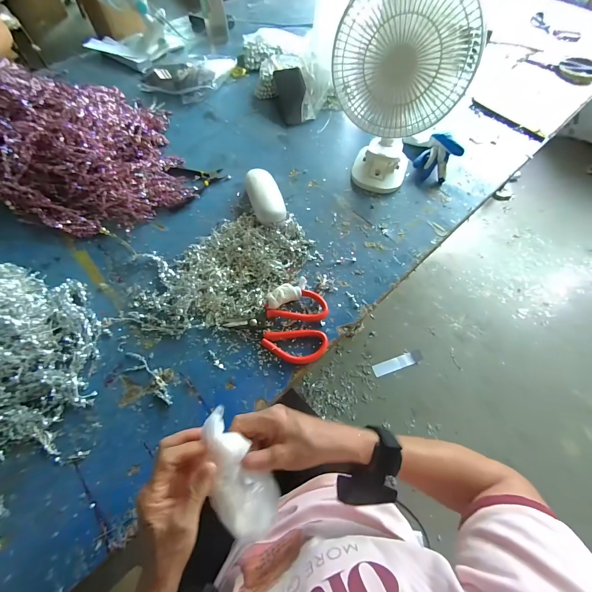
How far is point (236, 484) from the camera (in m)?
0.30
